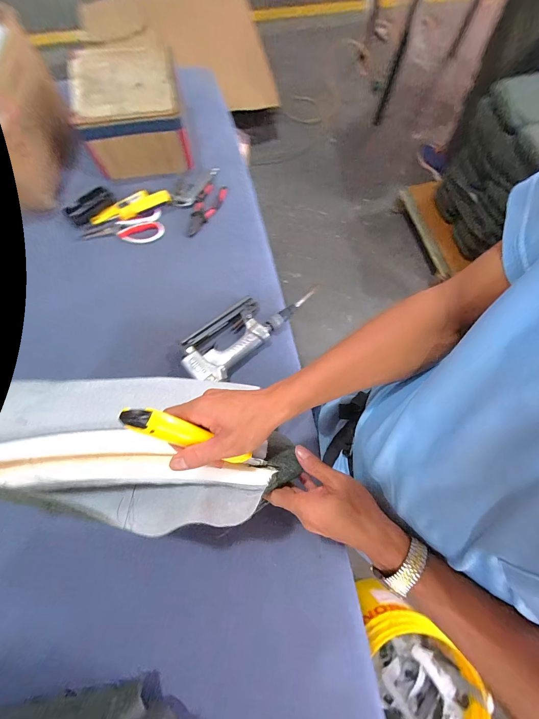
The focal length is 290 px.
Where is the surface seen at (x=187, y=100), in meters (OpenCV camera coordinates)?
(-0.195, -0.615, 0.683)

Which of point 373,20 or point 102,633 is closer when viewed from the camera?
point 102,633

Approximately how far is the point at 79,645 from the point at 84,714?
0.257ft

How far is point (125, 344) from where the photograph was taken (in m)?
0.584

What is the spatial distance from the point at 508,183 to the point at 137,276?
147.9 centimetres

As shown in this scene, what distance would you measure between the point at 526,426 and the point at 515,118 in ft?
4.927

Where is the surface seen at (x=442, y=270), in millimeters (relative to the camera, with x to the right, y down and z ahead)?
(855, -441, 1422)

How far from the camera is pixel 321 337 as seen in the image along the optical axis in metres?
1.408

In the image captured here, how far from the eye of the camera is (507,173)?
1.158 meters

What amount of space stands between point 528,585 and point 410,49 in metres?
2.195

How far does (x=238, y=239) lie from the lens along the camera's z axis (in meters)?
0.670

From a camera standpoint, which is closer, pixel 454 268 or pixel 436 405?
pixel 436 405

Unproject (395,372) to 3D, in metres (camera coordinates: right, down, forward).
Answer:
(0.143, 0.015, 0.326)

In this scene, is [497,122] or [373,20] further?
[373,20]

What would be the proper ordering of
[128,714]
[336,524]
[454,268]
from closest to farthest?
[336,524] < [128,714] < [454,268]

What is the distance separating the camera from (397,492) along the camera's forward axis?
0.995 ft

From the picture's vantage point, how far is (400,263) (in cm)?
150.2

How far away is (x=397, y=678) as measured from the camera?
740 mm

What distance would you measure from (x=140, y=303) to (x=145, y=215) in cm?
21.7

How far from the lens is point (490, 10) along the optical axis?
5.061ft

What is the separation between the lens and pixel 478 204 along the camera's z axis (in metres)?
1.268

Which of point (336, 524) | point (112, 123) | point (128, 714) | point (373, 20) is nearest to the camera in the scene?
point (336, 524)

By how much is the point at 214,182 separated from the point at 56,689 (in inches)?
37.35
